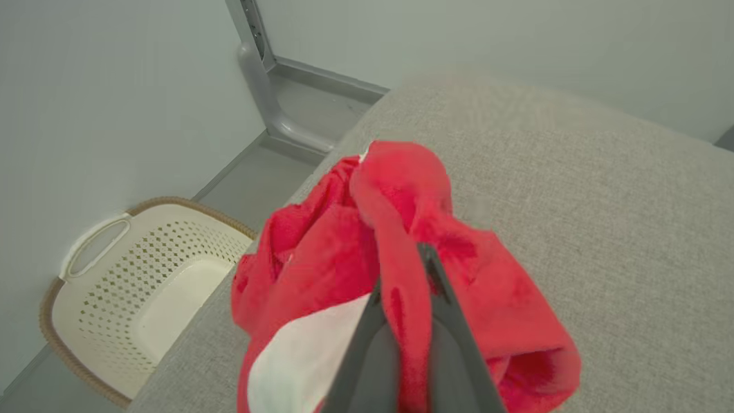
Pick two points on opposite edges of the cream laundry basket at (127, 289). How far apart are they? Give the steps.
Actual span ≈ 27.9 cm
Edges: (69, 366), (193, 203)
Apparent span = sqrt((193 - 69)^2 + (366 - 203)^2) = 205 px
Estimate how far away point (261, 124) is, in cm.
67.4
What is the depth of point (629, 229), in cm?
23.7
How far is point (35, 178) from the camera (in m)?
0.379
